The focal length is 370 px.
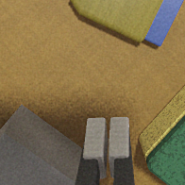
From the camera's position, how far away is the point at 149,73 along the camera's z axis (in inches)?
6.14

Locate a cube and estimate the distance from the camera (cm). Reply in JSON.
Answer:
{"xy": [18, 183], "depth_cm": 13.2}

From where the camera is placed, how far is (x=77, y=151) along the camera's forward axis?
15.7 cm

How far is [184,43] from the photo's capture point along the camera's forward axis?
6.01 inches

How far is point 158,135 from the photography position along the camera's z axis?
14.4 cm

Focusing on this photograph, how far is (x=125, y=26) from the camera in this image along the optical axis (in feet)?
0.465
